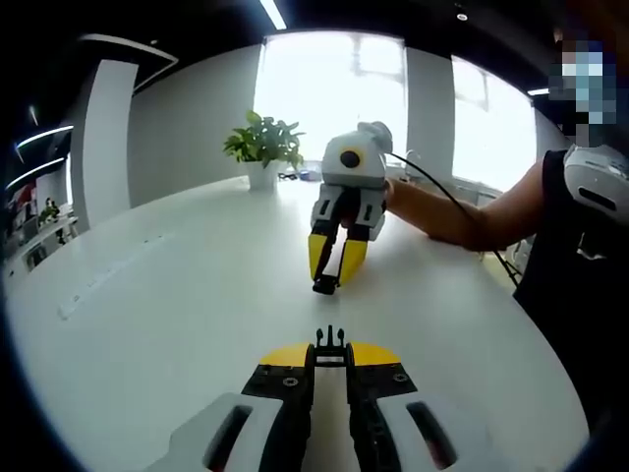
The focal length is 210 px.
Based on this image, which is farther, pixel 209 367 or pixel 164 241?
pixel 164 241

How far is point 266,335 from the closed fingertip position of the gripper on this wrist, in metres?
0.059

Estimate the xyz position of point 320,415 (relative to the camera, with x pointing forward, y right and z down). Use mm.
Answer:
(96, -2, 101)

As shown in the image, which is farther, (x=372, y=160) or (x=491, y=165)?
(x=491, y=165)

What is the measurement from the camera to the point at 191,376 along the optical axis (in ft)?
0.349

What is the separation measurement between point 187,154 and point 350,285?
110.84 inches

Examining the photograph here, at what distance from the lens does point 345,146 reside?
21.5 centimetres

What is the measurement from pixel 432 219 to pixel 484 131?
2.604 meters

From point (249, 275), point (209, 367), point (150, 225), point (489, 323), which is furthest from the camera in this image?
point (150, 225)

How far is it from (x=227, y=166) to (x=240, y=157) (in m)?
1.587

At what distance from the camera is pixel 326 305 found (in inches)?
7.76

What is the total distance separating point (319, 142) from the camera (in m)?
2.080

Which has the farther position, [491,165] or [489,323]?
[491,165]

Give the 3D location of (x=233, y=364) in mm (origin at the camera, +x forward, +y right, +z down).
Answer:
(125, -67, 85)

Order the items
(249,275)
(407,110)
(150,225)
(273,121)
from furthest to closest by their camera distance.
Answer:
(407,110)
(273,121)
(150,225)
(249,275)

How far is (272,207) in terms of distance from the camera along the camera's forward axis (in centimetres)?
55.1

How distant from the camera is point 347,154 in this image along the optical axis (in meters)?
0.217

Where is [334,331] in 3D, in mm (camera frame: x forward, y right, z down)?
(166, 9, 70)

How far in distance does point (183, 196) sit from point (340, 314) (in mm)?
967

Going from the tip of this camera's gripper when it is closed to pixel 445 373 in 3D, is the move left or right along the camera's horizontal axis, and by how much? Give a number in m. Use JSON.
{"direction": "right", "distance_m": 0.095}

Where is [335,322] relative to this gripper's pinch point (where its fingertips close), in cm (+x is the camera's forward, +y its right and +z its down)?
(5.2, 1.3, 1.4)

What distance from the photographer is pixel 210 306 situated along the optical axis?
0.593ft

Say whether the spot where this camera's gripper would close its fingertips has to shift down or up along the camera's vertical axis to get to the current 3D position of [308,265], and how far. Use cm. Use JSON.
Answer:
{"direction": "up", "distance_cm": 2.9}

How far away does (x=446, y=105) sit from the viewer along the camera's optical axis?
1.658m

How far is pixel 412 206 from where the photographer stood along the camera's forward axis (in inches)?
13.20

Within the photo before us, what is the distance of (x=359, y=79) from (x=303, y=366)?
8.441 feet

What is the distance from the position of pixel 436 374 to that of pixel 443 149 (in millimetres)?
2489
